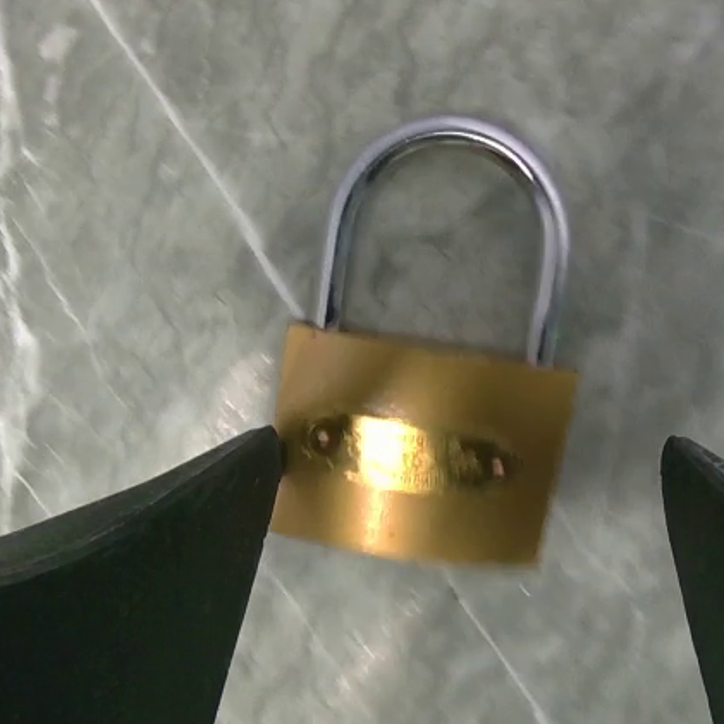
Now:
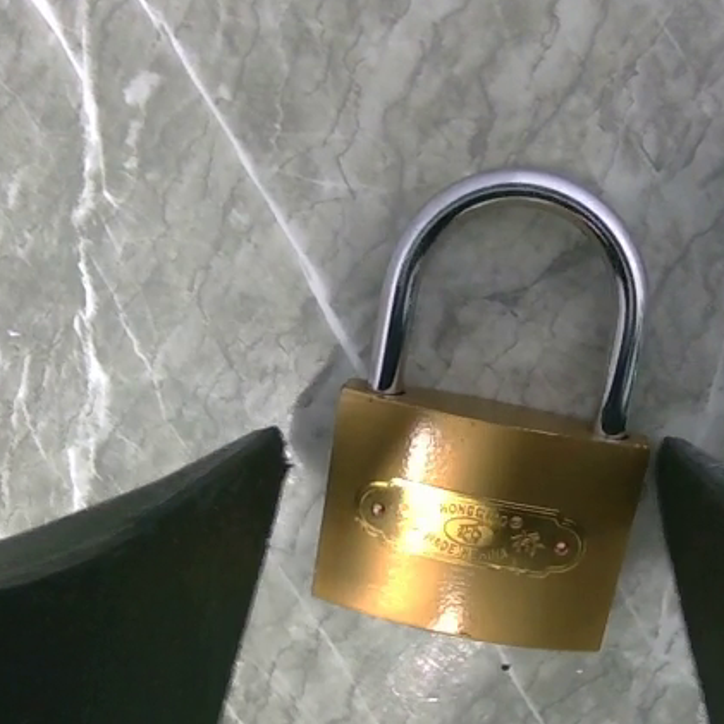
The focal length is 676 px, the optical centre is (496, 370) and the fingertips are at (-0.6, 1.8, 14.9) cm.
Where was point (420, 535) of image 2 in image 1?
[366, 464]
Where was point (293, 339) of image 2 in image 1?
[230, 290]
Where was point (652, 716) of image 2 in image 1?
[594, 627]
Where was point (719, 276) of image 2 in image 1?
[628, 211]
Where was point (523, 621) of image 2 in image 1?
[467, 543]
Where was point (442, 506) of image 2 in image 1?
[386, 436]
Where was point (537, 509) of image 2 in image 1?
[476, 436]
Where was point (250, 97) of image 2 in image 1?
[174, 51]
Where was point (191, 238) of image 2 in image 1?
[120, 194]
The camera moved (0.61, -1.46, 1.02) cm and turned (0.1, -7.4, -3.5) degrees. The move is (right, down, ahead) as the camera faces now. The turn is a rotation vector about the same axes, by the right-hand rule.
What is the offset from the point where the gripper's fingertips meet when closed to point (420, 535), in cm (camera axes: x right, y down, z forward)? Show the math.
In image 1: (366, 464)
Lens distortion: small
With the camera's turn undone = (366, 464) rotated by (-0.1, 7.4, 3.5) degrees = (449, 458)
Disparity in y = 458 - 535 = -77 px
Pixels from centre = 458 - 370 = 88 px
Depth = (focal length * move down - pixels from centre * move ahead) / disparity = (676 * (-1.46) - 88 * 1.02) / (-77) = (-986.96 - 89.76) / (-77) = -1076.72 / (-77) = 14.0 cm
Right of the camera = (x - centre x) * depth / focal length = (420 - 496) * 14.0 / 676 = -1.6 cm
Down from the camera = (y - centre y) * depth / focal length = (535 - 370) * 14.0 / 676 = 3.4 cm
From the fingertips = (right, down, depth) - fingertips = (-1.6, 3.4, 14.0) - (-0.6, 1.8, 14.9) = (-1.0, 1.6, -0.9) cm
If I closed now, would that point be between the fingertips? yes
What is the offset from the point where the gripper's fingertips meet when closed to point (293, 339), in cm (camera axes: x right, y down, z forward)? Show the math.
In image 1: (230, 290)
Lens distortion: small
With the camera's turn undone = (230, 290) rotated by (-0.1, 7.4, 3.5) degrees = (331, 282)
Disparity in y = 282 - 339 = -57 px
Pixels from centre = 282 - 370 = -88 px
Depth = (focal length * move down - pixels from centre * move ahead) / disparity = (676 * (-1.46) - (-88) * 1.02) / (-57) = (-986.96 - (-89.76)) / (-57) = -897.2 / (-57) = 15.7 cm
Right of the camera = (x - centre x) * depth / focal length = (293 - 496) * 15.7 / 676 = -4.7 cm
Down from the camera = (y - centre y) * depth / focal length = (339 - 370) * 15.7 / 676 = -0.7 cm
From the fingertips = (right, down, depth) - fingertips = (-4.7, -0.7, 15.7) - (-0.6, 1.8, 14.9) = (-4.1, -2.5, 0.8) cm
If I closed now, would that point be between the fingertips? no
